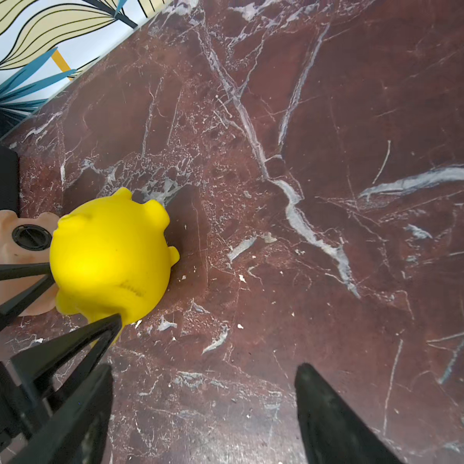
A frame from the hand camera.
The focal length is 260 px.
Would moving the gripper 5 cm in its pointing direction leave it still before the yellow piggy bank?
yes
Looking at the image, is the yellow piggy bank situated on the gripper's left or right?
left
